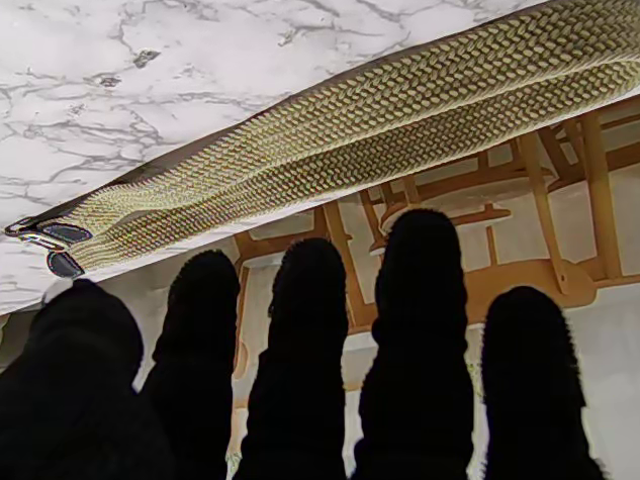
- Please determine how far apart the spot at 58,10 and the folded belt located at 371,129 are.
- ~160 mm
- Please determine how far apart the spot at 481,135 and the spot at 61,172 are.
- ~260 mm
- Please determine how far apart the spot at 308,229 and the spot at 252,186 are.
- ~307 mm
- Please determine how far apart the spot at 561,92 and the spot at 273,249 are.
- ~435 mm
- How far back from the lens is the folded belt located at 371,129?
- ~299 mm
- Give me the depth of the spot at 273,249.
- ~692 mm
- Say the depth of the spot at 252,186.
- ~373 mm
- From this vantage point, how far off is the spot at 308,229?
- ~677 mm
